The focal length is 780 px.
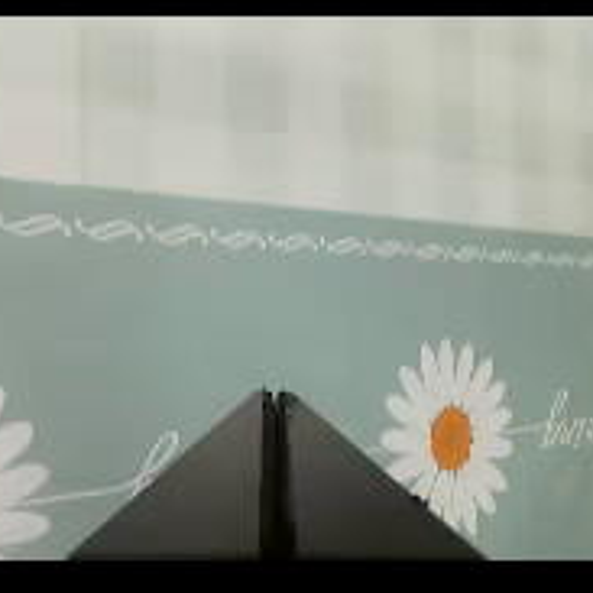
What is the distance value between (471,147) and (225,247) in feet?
0.667

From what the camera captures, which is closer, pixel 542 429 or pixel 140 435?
pixel 140 435

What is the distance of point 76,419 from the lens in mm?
331

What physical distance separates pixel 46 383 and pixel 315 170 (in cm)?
18.3

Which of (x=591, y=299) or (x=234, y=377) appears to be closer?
(x=234, y=377)

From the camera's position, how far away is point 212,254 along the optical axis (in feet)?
1.238

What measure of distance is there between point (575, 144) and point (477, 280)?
156 mm

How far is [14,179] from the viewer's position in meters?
0.321

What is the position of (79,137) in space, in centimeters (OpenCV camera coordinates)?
(-9.5, -6.9, 33.9)

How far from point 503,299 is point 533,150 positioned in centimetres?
11.1

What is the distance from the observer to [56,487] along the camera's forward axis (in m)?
0.323

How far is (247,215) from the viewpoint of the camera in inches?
15.43

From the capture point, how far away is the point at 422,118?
18.74 inches

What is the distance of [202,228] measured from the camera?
375 mm

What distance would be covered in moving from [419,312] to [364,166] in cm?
9.3

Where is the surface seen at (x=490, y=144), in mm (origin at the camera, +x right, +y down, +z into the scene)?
(128, -100, 515)

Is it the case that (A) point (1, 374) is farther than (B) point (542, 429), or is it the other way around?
(B) point (542, 429)

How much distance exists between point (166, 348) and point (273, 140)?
0.408ft

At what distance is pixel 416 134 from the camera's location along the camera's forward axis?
1.547 ft

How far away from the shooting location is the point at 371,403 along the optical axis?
434 mm

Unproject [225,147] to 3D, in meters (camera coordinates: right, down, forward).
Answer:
(-0.035, -0.074, 0.386)
